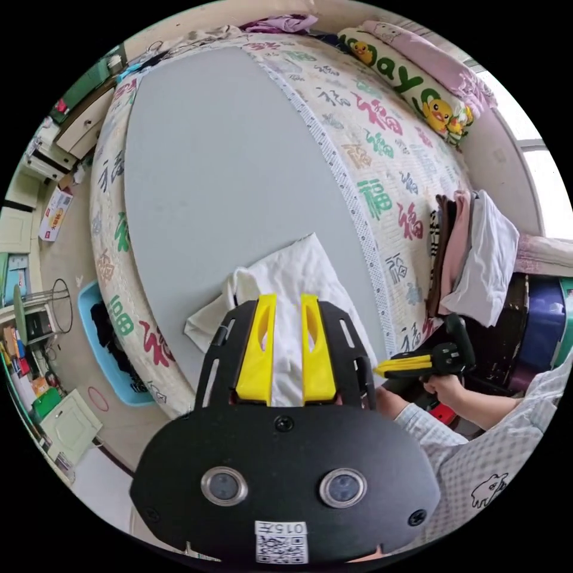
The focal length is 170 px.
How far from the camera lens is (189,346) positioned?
0.282 metres

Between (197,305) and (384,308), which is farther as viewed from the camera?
(384,308)

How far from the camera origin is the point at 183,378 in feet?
0.961

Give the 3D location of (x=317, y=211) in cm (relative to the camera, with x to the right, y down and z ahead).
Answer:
(5.9, -16.4, 31.5)

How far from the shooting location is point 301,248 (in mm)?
307

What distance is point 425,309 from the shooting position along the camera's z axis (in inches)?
17.40

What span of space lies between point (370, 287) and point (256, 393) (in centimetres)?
36.5

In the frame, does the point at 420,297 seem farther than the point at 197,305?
Yes

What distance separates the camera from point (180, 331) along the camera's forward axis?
0.908 feet

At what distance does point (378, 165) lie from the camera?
13.81 inches

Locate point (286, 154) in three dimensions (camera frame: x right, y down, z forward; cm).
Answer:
(-0.4, -29.5, 28.9)

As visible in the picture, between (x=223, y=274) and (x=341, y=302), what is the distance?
9.27 inches

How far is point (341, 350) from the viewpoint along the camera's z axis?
3.06 inches

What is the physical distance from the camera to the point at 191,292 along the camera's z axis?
0.276m

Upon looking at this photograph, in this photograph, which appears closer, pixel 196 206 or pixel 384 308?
pixel 196 206

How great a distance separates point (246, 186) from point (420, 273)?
1.728 feet

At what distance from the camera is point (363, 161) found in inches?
13.40

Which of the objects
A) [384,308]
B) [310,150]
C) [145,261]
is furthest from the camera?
[384,308]

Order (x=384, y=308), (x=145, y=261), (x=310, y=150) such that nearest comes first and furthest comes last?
(x=145, y=261), (x=310, y=150), (x=384, y=308)

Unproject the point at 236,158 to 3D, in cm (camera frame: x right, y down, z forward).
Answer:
(-10.5, -27.2, 26.7)

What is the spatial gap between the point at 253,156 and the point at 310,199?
0.495 feet

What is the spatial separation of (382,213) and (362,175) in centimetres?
11.2

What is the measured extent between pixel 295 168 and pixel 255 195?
0.365ft
